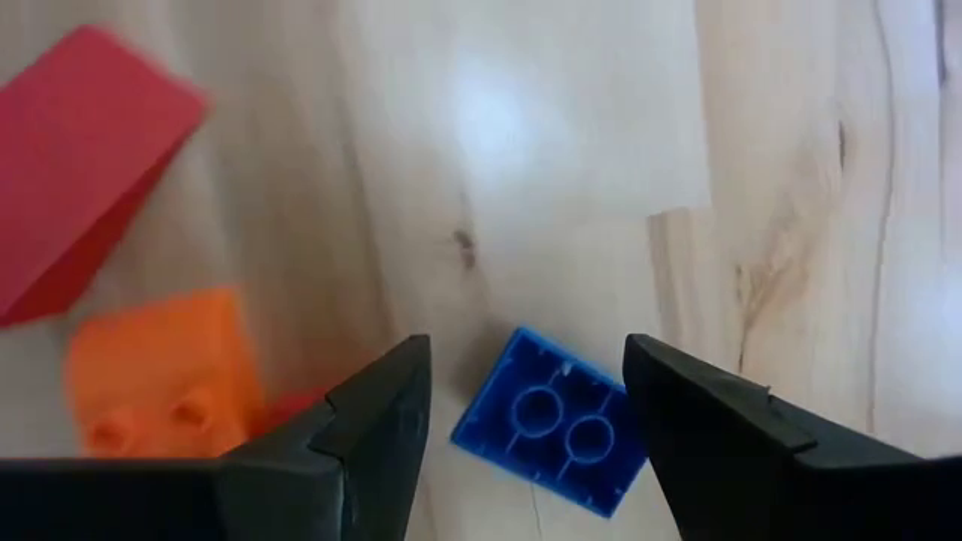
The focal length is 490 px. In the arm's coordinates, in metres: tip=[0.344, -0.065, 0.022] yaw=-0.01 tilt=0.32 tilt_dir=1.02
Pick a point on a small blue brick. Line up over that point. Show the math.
Small blue brick: at (549, 426)
Going straight down, the gripper lands at: (524, 345)
Error right in the picture: about 0.005 m
Error up in the picture: about -0.018 m
Picture right, in the arm's axes = (cos(yaw), sin(yaw)) = (cos(-0.01), sin(-0.01)) = (1.000, -0.010)
Picture up, in the arm's axes = (-sin(yaw), cos(yaw)) = (0.010, 1.000)
Move = error right * picture right + error up * picture up = 0.005 * (1.000, -0.010) + (-0.018) * (0.010, 1.000) = (0.005, -0.018) m
Goal = tip + move = (0.344, -0.065) + (0.005, -0.018) = (0.349, -0.083) m
Distance to move = sqrt(0.005^2 + (-0.018)^2) = 0.019 m
Already lined up (within 0.02 m)? 0.019 < 0.02, so yes
